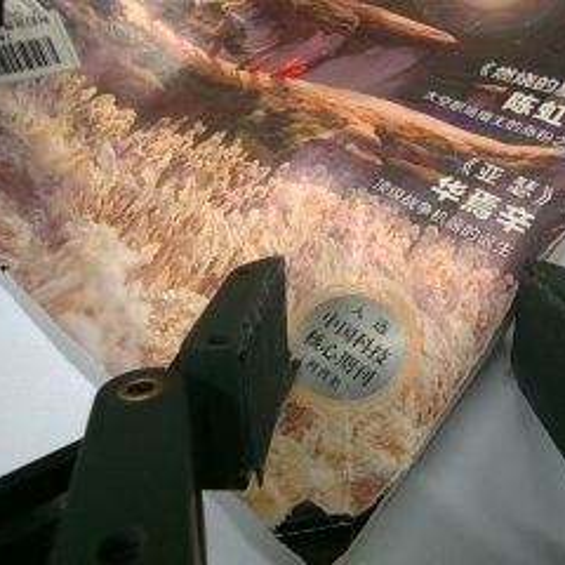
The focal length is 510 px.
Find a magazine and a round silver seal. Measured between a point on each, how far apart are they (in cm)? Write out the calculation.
Magazine: at (149, 142), depth ≈ 13.7 cm
Round silver seal: at (347, 347), depth ≈ 9.1 cm
Offset in the image plane ≈ 7.3 cm
Depth offset = 13.7 - 9.1 = 4.6 cm
Straight-line distance = sqrt(offset in the image plane^2 + depth offset^2) = sqrt(7.3^2 + 4.6^2) = 8.6 cm
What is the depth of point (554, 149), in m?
0.108
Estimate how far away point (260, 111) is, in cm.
13.8
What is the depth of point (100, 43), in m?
0.172
